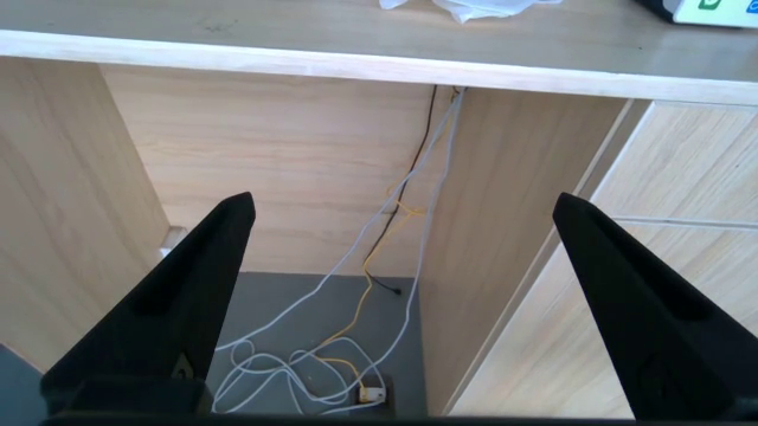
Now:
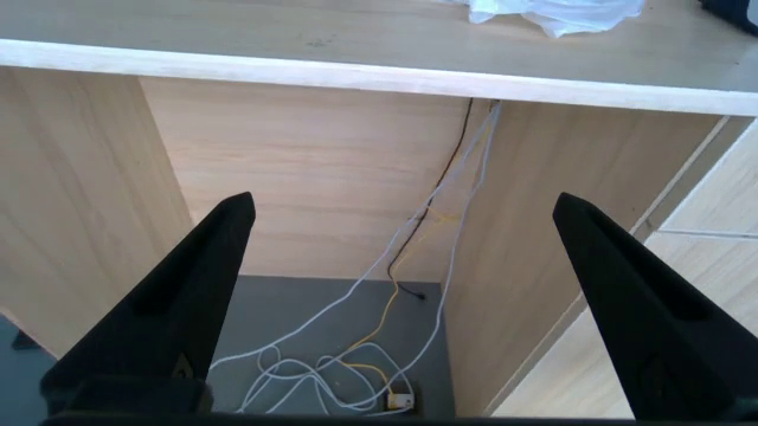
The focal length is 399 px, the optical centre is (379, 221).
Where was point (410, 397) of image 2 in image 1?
[382, 390]
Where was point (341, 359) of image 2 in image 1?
[315, 353]
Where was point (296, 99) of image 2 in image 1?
[260, 93]
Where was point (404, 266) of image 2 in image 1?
[376, 261]
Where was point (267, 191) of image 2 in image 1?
[239, 186]
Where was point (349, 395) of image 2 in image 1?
[321, 389]
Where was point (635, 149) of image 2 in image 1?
[564, 137]
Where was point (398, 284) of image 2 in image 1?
[373, 279]
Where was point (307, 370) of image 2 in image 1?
[279, 365]
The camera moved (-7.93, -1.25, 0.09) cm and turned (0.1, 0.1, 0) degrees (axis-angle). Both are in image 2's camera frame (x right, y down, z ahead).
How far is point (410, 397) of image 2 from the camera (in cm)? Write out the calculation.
In image 1: (382, 390)
Lens distortion: small
Corrected for the turn = (382, 390) rotated by (-0.1, -0.1, 0) degrees = (381, 391)
Disparity in x = 381 − 410 = -29 px
Pixels from centre = 381 − 379 = 2 px
Depth = (focal length × move right − pixels from centre × move ahead) / disparity = (399 × (-7.93) − 2 × 0.09) / (-29) = (-3164.07 − 0.18) / (-29) = -3164.25 / (-29) = 109.1 cm
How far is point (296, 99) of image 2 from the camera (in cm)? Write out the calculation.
In image 1: (260, 93)
Lens distortion: small
Corrected for the turn = (260, 93) rotated by (-0.1, -0.1, 0) degrees = (259, 94)
Disparity in x = 259 − 296 = -37 px
Pixels from centre = 259 − 379 = -120 px
Depth = (focal length × move right − pixels from centre × move ahead) / disparity = (399 × (-7.93) − (-120) × 0.09) / (-37) = (-3164.07 − (-10.8)) / (-37) = -3153.27 / (-37) = 85.2 cm
